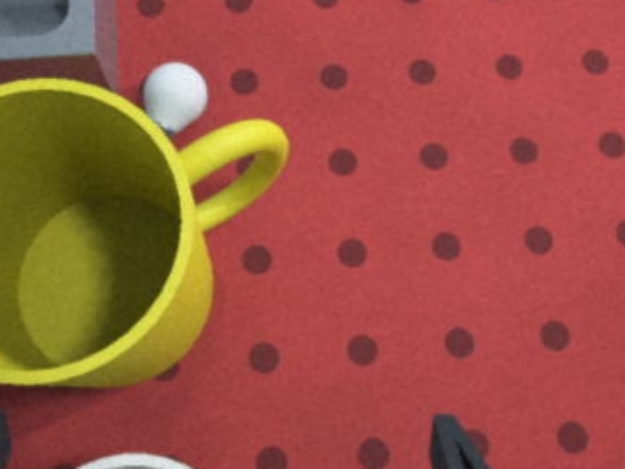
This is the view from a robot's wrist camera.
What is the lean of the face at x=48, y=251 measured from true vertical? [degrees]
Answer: Around 90°.
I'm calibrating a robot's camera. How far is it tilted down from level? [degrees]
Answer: Around 77°.
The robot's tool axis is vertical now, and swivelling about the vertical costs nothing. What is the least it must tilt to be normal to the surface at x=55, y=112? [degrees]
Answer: Around 90°.
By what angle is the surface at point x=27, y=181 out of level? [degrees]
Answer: Around 90°.
